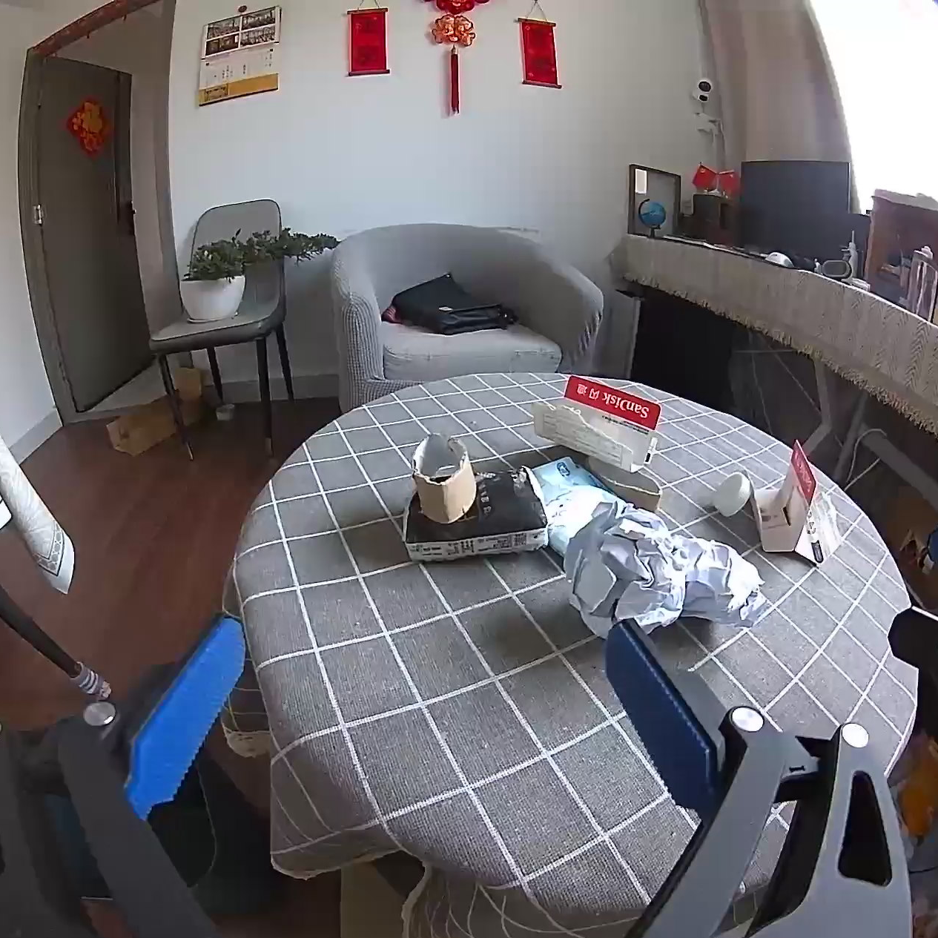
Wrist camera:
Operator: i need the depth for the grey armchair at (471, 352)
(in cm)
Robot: 110.8 centimeters
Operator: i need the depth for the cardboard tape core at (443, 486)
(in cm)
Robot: 21.3 centimeters
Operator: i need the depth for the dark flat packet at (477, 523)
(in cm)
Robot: 22.4 centimeters
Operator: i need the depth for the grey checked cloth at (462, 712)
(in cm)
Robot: 16.4 centimeters
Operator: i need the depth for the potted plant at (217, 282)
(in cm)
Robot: 120.3 centimeters
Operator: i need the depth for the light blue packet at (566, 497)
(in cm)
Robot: 25.4 centimeters
